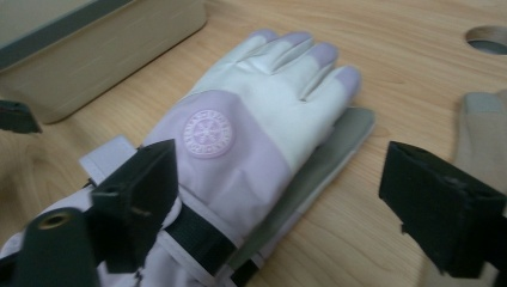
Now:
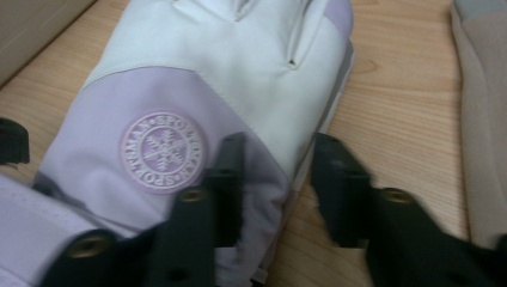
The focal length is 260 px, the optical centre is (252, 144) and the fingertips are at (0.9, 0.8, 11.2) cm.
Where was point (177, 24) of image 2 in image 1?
[235, 73]
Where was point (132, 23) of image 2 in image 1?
[212, 71]
